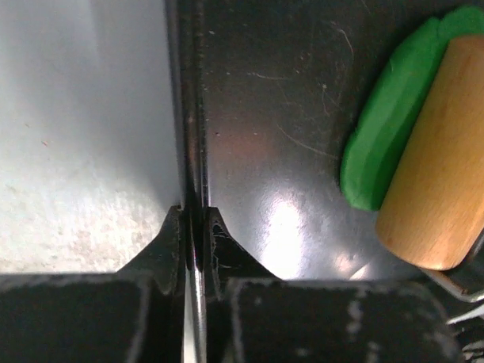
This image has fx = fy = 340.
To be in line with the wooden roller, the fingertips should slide 10 cm right.
